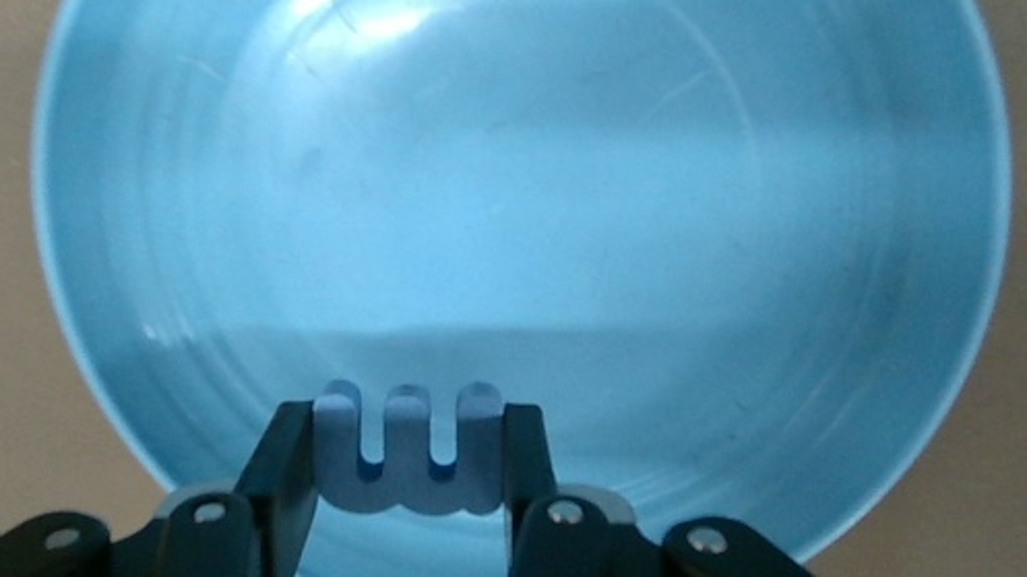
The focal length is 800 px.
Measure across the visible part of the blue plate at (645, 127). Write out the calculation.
Real size ≈ 19.2 cm
Edge pixels: (46, 58), (1009, 169)
Size in the image = √((1009 − 46)² + (169 − 58)²) = 969 px
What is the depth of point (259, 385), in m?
0.198
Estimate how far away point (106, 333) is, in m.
0.185
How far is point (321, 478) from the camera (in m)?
0.150
